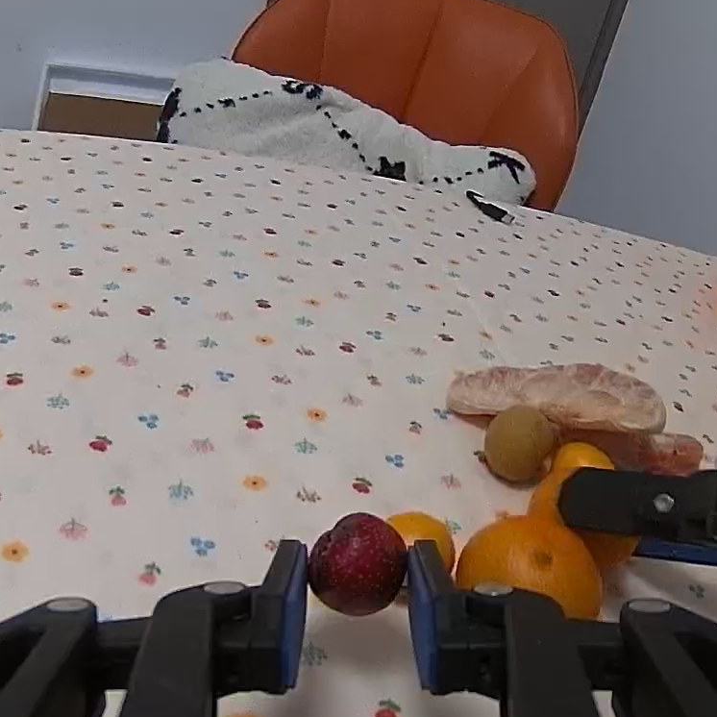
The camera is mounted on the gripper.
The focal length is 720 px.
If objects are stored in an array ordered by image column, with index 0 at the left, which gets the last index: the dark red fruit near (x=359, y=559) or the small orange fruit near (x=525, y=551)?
the small orange fruit
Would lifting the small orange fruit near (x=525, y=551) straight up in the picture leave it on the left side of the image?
no
